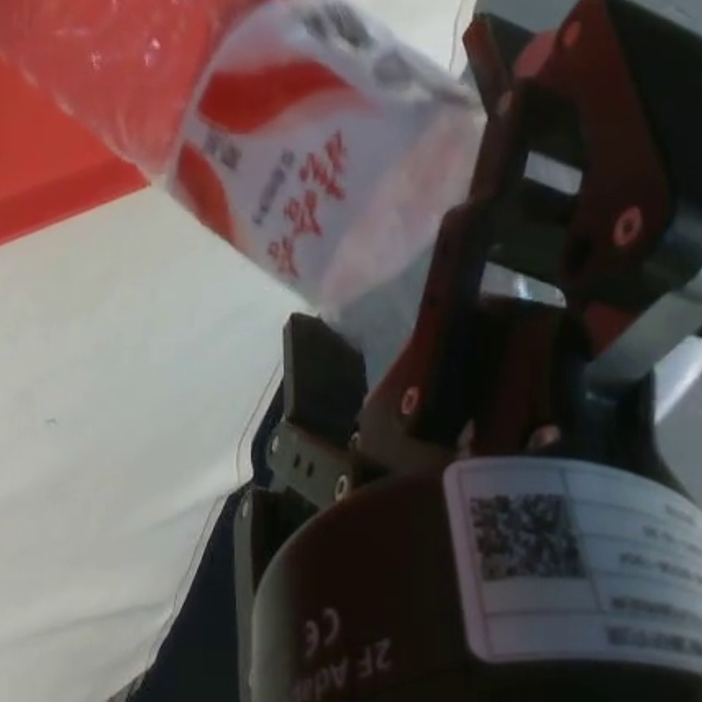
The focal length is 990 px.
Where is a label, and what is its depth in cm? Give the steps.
Location: (310, 107)
Opposite edges: (217, 232), (383, 28)
Apparent size = √((383 - 217)² + (232 - 28)²) = 263 px
True size ≈ 6.0 cm
Distance from the camera = focal length · true size / apparent size = 990 · 6.0 / 263 = 22.6 cm
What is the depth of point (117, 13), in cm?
23.7
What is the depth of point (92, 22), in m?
0.241
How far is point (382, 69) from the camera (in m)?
0.217
